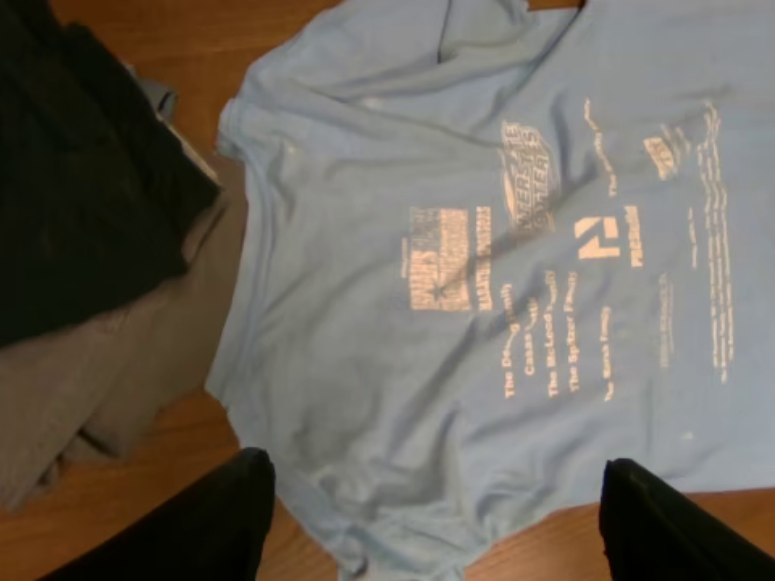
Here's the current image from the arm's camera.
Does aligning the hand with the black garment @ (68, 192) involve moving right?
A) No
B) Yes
A
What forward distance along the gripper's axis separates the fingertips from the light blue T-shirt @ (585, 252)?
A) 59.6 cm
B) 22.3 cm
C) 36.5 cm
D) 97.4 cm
C
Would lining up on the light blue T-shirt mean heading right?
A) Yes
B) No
A
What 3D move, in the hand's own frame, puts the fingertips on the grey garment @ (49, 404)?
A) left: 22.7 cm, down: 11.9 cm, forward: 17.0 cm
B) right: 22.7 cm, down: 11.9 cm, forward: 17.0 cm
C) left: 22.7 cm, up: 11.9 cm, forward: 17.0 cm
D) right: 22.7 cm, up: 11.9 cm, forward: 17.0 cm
A
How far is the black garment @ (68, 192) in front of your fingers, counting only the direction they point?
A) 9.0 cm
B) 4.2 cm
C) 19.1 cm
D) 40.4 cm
C
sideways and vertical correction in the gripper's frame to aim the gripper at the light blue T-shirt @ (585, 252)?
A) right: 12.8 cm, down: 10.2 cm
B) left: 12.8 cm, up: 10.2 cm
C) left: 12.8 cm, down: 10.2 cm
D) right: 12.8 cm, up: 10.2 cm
A
